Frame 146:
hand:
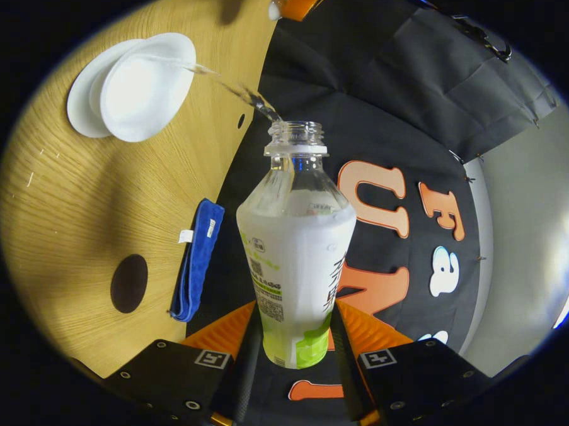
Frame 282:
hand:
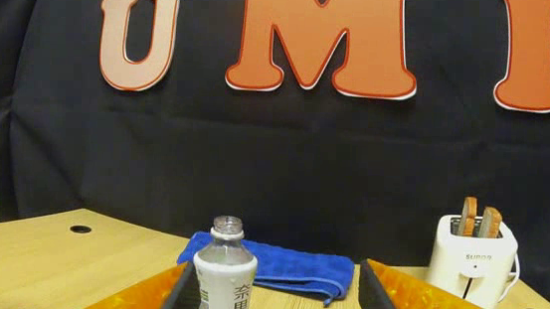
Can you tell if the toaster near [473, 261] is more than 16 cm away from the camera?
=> yep
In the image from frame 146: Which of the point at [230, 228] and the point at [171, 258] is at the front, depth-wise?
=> point at [171, 258]
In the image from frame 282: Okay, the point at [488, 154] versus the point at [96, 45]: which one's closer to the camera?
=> point at [488, 154]
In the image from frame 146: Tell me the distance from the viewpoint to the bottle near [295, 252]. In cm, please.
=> 8.2
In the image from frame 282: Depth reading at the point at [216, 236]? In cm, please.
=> 26.3
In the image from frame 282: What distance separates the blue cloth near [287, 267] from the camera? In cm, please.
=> 51.8
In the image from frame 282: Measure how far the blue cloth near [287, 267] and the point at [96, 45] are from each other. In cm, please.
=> 73.8
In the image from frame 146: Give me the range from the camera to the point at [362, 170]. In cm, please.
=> 66.9
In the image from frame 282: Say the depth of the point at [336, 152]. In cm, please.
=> 55.7
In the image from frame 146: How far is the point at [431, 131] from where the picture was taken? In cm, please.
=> 83.0
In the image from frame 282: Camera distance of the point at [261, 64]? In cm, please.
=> 56.9
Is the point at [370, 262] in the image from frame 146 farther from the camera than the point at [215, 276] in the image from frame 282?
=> yep
